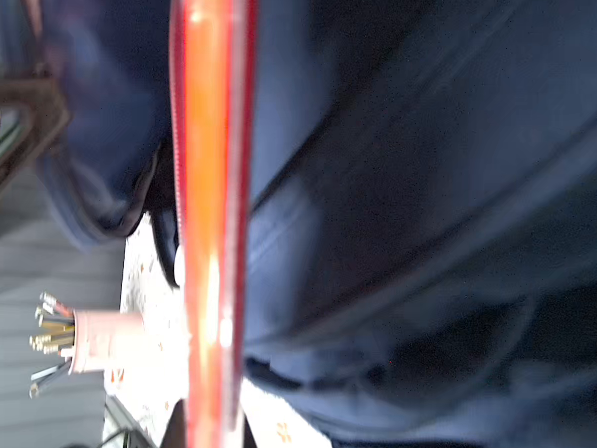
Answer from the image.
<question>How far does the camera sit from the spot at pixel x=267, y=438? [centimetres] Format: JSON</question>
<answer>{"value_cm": 29.3}</answer>
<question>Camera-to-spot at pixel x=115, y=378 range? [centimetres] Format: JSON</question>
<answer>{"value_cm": 59.7}</answer>
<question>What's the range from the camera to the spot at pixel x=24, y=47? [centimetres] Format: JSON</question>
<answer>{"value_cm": 8.3}</answer>
